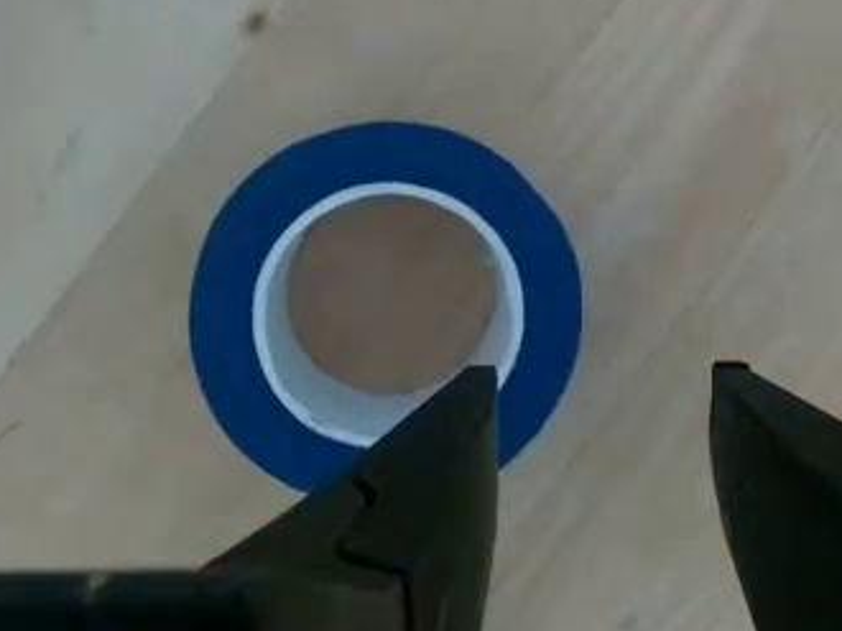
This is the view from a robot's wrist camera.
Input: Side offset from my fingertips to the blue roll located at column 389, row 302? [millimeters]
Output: 34 left
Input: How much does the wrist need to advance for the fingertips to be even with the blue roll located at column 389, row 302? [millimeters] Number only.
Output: 41
